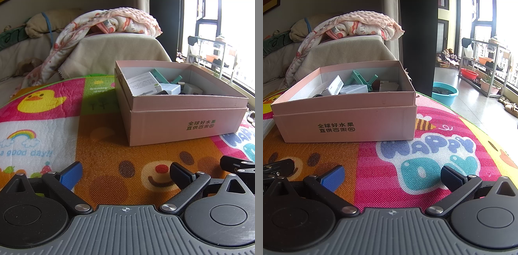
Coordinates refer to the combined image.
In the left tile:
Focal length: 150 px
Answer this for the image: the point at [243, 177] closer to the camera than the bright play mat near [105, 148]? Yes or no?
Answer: yes
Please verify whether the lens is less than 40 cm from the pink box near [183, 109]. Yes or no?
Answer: yes
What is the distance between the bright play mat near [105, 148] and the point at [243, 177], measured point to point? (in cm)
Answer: about 15.7 cm
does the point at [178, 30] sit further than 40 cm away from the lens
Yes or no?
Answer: yes
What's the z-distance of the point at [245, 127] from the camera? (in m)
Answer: about 0.229 m
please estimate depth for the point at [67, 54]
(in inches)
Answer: about 16.7 in
